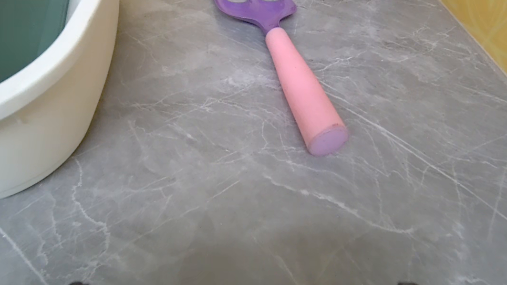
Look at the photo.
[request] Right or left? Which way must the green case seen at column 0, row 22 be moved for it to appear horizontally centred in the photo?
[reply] Right.
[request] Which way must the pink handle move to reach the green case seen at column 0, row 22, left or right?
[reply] Left.
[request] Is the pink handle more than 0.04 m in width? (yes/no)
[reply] No.
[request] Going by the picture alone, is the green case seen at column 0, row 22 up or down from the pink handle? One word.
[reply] Up.
